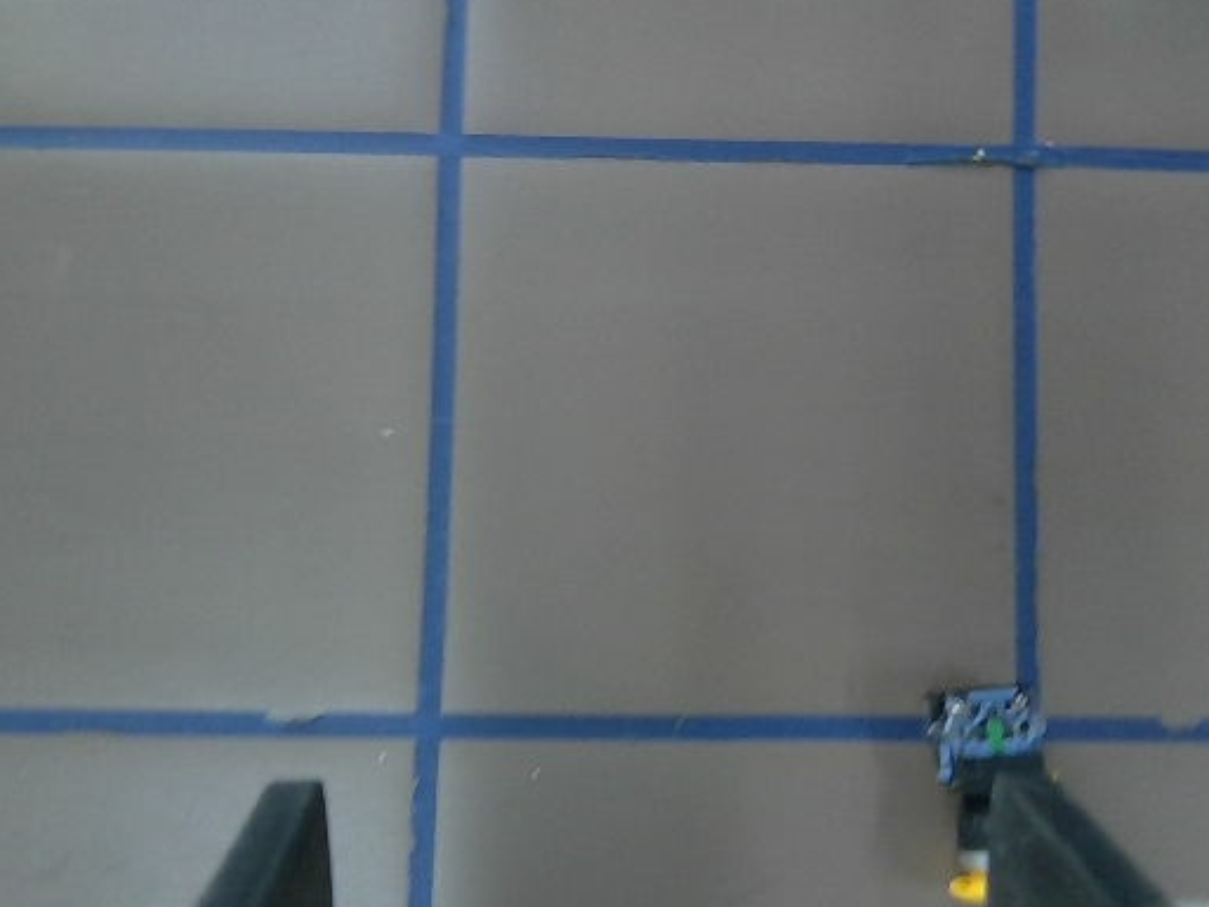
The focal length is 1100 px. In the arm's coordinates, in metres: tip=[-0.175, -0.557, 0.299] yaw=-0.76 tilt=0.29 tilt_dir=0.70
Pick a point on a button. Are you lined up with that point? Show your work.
Button: at (979, 743)
Where the gripper would land: (602, 696)
Error right in the image ~ 0.144 m
Error up in the image ~ -0.019 m
Image right, in the arm's axes = (cos(yaw), sin(yaw)) = (cos(-0.76), sin(-0.76)) = (0.725, -0.689)
Image up, in the arm's axes = (-sin(yaw), cos(yaw)) = (0.689, 0.725)
Move = error right * image right + error up * image up = 0.144 * (0.725, -0.689) + (-0.019) * (0.689, 0.725) = (0.091, -0.113) m
Goal = tip + move = (-0.175, -0.557) + (0.091, -0.113) = (-0.084, -0.670) m
Distance to move = sqrt(0.091**2 + (-0.113)**2) = 0.145 m
Lined up (within 0.02 m)? 0.145 >= 0.02, so no
